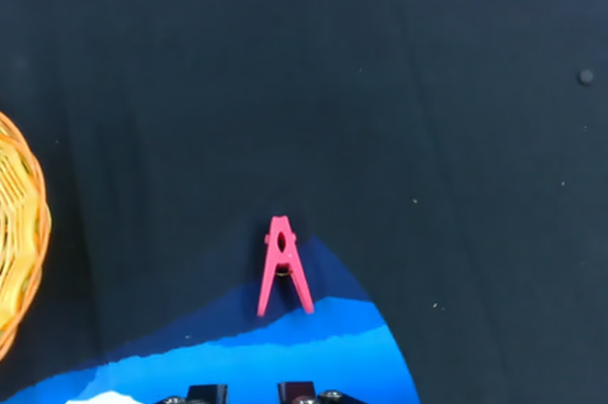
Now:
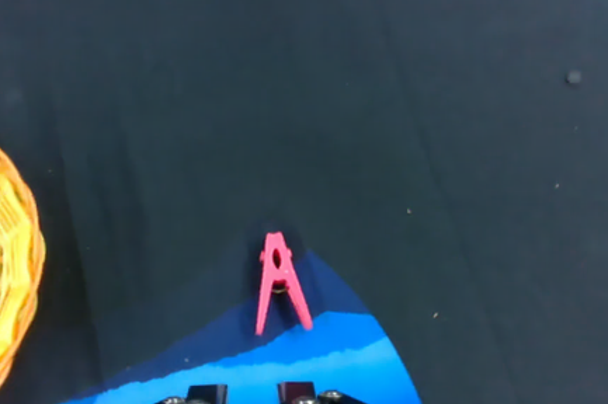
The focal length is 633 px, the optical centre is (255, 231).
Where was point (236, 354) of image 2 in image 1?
[237, 334]
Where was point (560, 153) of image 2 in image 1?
[567, 150]
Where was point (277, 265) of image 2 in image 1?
[281, 249]
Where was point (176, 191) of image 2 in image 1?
[183, 168]
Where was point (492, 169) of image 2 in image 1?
[498, 162]
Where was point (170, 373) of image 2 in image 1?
[171, 350]
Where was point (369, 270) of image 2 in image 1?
[372, 257]
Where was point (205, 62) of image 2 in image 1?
[218, 37]
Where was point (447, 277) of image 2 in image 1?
[447, 268]
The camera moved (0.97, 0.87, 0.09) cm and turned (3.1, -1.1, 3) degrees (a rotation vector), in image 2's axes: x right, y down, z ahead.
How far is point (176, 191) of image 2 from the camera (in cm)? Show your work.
Same point in image 1: (183, 168)
Lens distortion: small
Without the rotation = (183, 168) rotated by (-3.1, 1.1, -3) degrees = (193, 206)
Disparity in x = 193 − 176 = 17 px
Pixels from centre = 193 − 255 = -62 px
Depth = (focal length × move right − pixels from centre × move ahead) / disparity = (633 × 0.97 − (-62) × 0.09) / 17 = (614.01 − (-5.58)) / 17 = 619.59 / 17 = 36.4 cm
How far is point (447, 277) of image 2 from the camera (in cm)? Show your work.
Same point in image 1: (447, 268)
Lens distortion: small
Without the rotation = (447, 268) rotated by (-3.1, 1.1, -3) degrees = (464, 292)
Disparity in x = 464 − 447 = 17 px
Pixels from centre = 464 − 255 = 209 px
Depth = (focal length × move right − pixels from centre × move ahead) / disparity = (633 × 0.97 − 209 × 0.09) / 17 = (614.01 − 18.81) / 17 = 595.2 / 17 = 35.0 cm
